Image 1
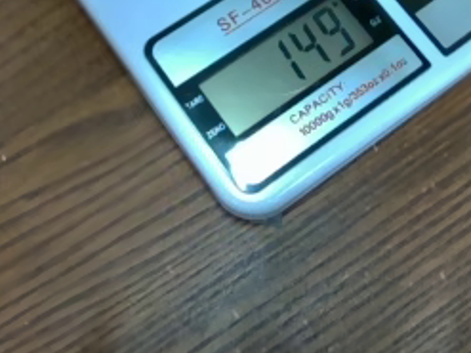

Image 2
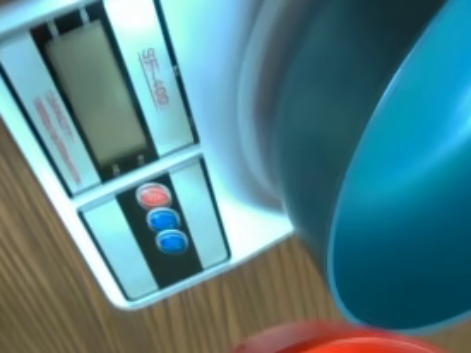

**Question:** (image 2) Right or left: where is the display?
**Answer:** left

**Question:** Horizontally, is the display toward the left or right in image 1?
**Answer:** right

